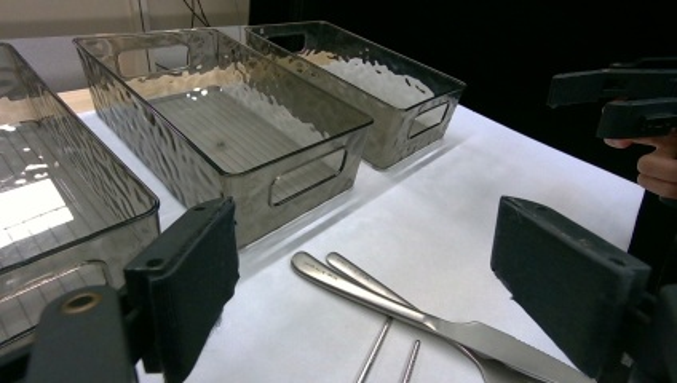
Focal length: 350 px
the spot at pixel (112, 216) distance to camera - 267 mm.
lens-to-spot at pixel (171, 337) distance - 65 mm.
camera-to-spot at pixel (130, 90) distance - 275 mm.
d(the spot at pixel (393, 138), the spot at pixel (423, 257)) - 130 mm.
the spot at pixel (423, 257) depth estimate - 299 mm.
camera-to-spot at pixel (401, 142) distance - 378 mm.
